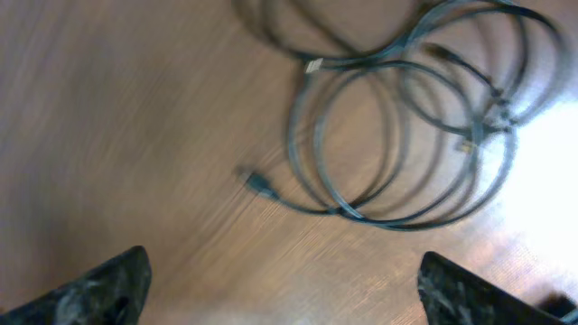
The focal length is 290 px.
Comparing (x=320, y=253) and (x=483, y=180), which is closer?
(x=483, y=180)

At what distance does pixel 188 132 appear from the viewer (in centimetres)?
35.1

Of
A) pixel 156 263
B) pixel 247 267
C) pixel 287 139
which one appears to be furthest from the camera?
pixel 156 263

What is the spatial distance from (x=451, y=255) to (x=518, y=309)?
309mm

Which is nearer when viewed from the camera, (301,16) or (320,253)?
(301,16)

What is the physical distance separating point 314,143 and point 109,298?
0.270m

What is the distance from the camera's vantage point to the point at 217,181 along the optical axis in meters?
0.357

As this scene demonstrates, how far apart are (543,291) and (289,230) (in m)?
0.284

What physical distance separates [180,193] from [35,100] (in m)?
0.229

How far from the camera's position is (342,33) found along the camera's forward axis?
0.298 metres

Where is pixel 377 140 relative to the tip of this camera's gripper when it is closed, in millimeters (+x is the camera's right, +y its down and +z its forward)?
(97, -57, 219)

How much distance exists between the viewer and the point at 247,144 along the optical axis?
341mm

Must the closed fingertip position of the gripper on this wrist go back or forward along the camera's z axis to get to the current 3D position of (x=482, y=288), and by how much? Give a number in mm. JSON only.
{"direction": "back", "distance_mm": 27}

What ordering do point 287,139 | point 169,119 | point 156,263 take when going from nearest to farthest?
point 287,139
point 169,119
point 156,263

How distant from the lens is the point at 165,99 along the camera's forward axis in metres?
0.348

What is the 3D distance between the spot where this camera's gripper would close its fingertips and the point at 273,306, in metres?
0.326

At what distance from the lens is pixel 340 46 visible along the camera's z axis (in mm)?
301

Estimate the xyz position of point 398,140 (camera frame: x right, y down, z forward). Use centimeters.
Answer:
(11.9, -2.2, 31.0)

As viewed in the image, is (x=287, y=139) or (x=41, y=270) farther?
(x=41, y=270)

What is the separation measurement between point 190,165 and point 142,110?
0.089 m

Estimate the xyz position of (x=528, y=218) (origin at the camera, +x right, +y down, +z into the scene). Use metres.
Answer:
(0.253, 0.059, 0.303)

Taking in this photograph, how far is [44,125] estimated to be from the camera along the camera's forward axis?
0.387m

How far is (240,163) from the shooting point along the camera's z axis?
1.139 ft

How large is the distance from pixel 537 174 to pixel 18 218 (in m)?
0.668

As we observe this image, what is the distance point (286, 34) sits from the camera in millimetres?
308

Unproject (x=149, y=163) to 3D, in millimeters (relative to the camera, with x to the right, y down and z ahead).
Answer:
(-173, 3, 370)

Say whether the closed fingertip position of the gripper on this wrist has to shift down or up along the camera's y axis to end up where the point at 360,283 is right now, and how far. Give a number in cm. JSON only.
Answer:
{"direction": "down", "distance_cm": 11.2}
